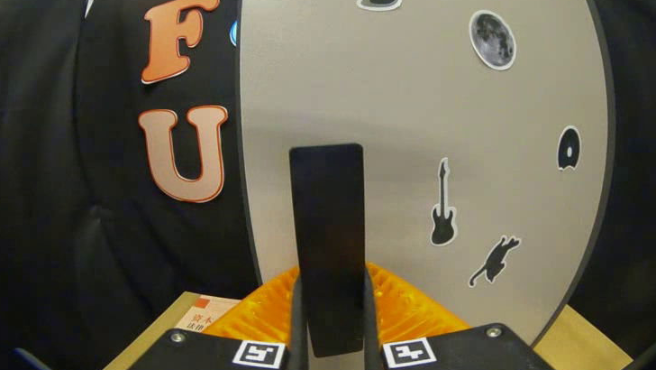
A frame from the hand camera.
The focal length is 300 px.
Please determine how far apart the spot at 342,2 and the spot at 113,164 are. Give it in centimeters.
About 95.5 centimeters
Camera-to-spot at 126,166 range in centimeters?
About 77.6 centimeters
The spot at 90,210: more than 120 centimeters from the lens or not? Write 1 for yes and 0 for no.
0
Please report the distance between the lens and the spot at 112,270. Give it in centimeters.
About 82.0 centimeters
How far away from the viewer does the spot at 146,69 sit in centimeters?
About 69.0 centimeters
